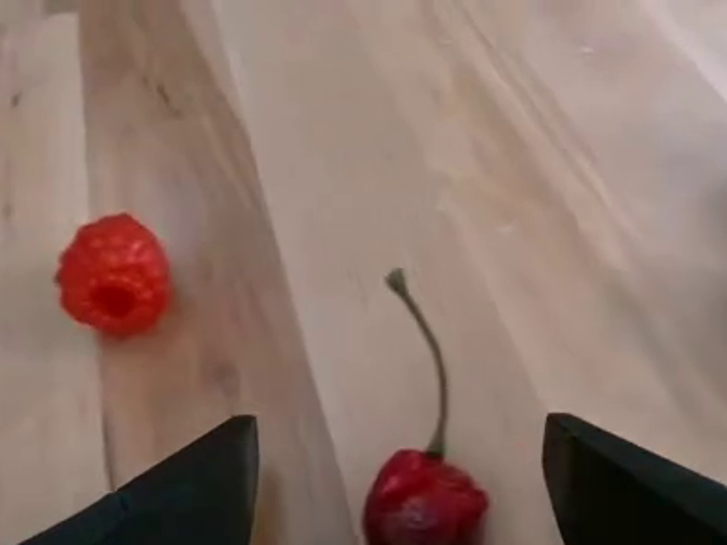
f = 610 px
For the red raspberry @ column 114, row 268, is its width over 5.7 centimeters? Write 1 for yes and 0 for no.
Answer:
0
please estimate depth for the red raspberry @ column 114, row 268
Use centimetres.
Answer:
12.2 centimeters.
